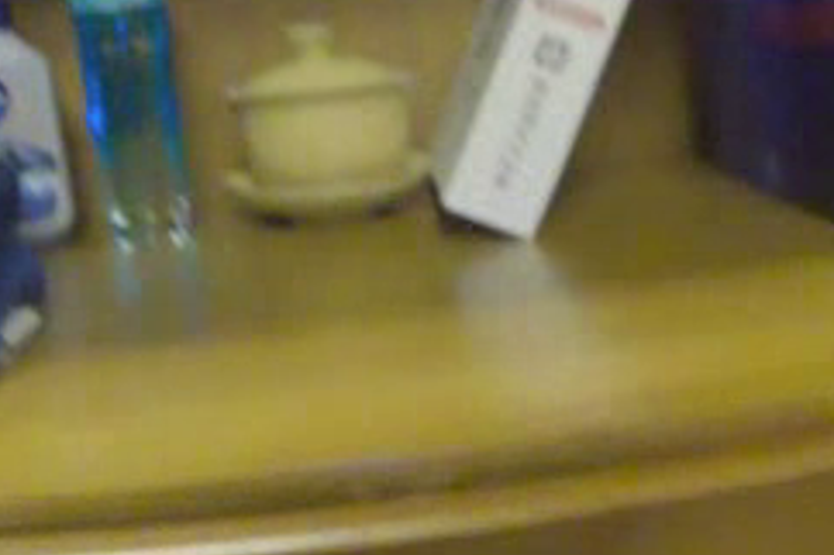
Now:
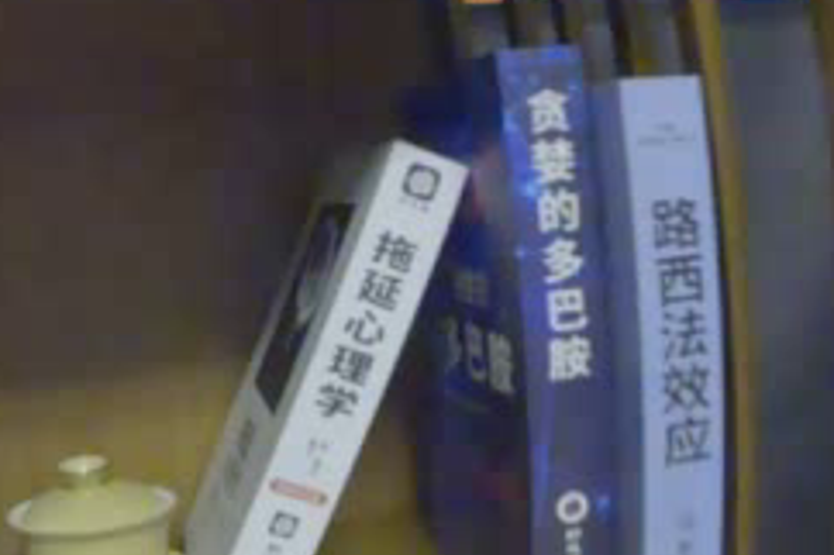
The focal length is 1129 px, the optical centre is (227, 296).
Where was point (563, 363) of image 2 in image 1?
out of view
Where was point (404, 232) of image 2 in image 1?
out of view
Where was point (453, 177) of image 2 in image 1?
out of view
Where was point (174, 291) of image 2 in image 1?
out of view
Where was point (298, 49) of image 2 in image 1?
out of view
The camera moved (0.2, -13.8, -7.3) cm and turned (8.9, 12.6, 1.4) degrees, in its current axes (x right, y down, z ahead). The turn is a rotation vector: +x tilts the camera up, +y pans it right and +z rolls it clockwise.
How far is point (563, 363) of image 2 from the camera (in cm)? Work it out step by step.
Match in image 1: out of view, so can't triangulate
Depth: about 40.3 cm
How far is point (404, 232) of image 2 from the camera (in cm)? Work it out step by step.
Match in image 1: out of view, so can't triangulate
Depth: about 44.5 cm
